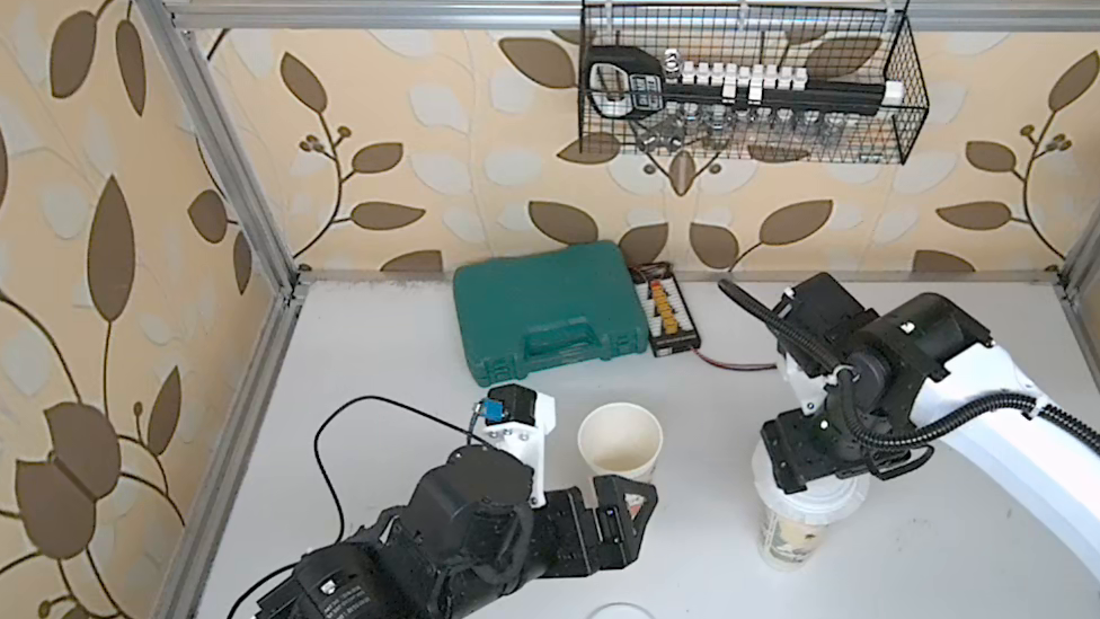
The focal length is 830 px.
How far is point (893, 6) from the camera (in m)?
0.926
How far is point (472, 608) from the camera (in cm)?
54.6
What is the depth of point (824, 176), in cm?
114.4
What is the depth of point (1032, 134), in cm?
109.0
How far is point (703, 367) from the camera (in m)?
1.139
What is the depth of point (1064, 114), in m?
1.062
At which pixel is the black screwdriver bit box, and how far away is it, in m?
(658, 276), 1.225 m
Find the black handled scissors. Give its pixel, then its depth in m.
(626, 80), 0.852 m
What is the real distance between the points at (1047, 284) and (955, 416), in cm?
85.8
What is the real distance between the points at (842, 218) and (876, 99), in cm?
37.6
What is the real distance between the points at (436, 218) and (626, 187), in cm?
28.0
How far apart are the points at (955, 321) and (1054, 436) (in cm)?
10.2
